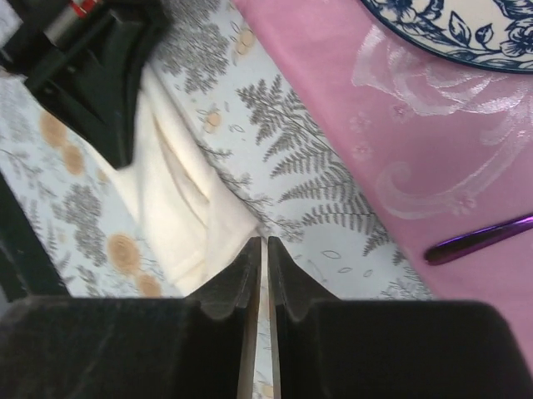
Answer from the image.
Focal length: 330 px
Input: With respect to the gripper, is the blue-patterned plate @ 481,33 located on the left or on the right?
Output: The blue-patterned plate @ 481,33? right.
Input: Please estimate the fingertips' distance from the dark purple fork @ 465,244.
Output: The fingertips are 11.7 cm from the dark purple fork @ 465,244.
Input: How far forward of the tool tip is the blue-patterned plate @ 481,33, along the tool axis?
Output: 7.7 cm or so.
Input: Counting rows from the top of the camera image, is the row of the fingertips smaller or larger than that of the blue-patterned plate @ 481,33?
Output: The row number is larger for the fingertips.
